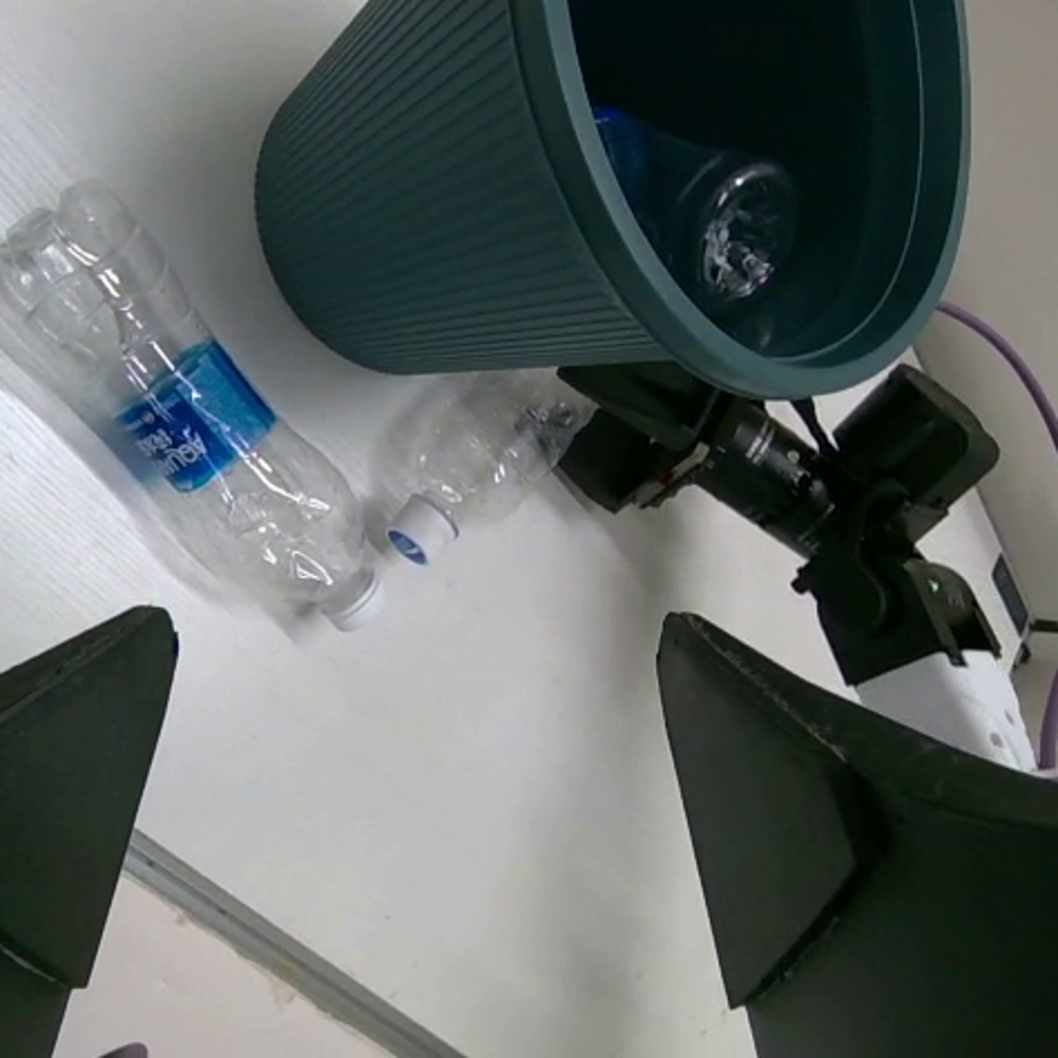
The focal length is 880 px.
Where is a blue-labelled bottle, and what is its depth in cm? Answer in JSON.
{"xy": [81, 297], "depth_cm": 34.0}
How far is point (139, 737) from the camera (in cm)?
13.6
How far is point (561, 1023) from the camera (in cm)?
57.2
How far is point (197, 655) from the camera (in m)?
0.424
